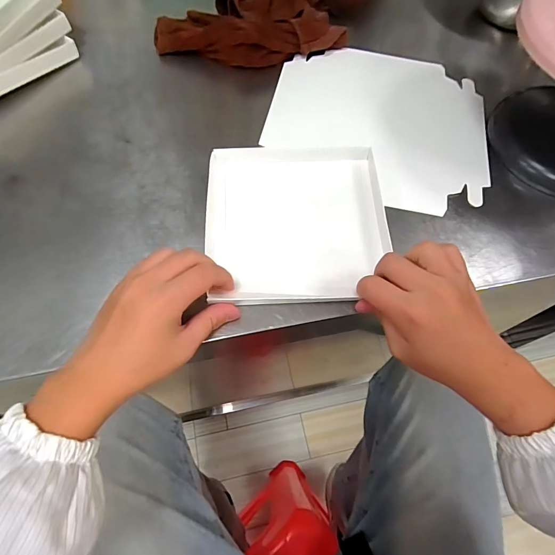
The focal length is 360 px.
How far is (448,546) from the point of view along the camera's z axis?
1.324 feet

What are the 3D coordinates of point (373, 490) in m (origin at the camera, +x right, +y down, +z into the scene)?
(0.130, 0.289, 0.484)

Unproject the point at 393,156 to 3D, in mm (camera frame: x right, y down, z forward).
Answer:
(137, -143, 421)

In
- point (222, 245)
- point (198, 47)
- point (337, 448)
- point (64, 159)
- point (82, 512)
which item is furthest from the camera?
point (337, 448)

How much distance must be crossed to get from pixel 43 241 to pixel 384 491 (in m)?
0.505

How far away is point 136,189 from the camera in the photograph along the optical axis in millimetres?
383

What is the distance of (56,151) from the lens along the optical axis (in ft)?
1.360

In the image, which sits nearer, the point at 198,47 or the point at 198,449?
the point at 198,47

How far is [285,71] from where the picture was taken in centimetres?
49.2

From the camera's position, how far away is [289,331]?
43.11 inches

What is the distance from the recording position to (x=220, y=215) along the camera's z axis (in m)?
0.376

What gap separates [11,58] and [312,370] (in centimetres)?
97.2

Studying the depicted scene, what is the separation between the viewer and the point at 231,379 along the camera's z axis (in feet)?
3.641

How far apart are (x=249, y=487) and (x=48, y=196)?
2.983 ft

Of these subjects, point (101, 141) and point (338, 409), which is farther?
point (338, 409)

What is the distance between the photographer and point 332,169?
0.405 m

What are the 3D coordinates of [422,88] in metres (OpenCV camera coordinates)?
(0.193, -0.252, 0.475)

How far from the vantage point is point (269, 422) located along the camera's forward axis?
1066 millimetres

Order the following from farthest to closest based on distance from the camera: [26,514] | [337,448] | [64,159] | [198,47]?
[337,448], [198,47], [64,159], [26,514]

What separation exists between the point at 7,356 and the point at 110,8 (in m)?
0.707

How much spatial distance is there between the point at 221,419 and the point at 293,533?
0.549 meters

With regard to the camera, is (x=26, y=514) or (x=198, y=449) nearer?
(x=26, y=514)

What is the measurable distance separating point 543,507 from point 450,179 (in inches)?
12.51
